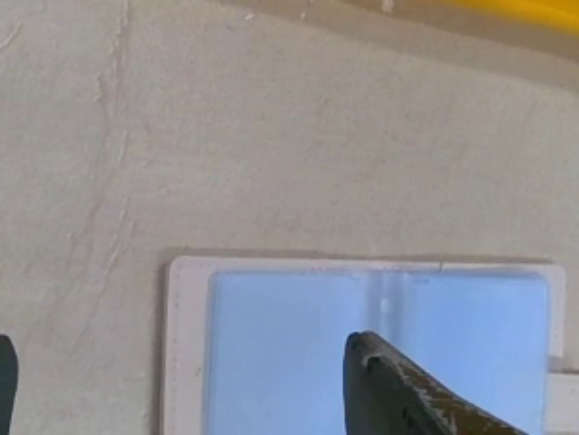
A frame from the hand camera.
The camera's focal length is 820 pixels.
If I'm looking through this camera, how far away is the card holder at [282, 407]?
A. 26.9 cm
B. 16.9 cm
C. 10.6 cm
A

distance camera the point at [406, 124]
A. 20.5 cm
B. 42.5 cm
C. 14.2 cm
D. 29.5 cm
D

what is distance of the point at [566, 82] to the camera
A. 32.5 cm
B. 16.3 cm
A

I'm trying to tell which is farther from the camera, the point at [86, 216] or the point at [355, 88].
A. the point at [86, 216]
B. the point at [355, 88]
B

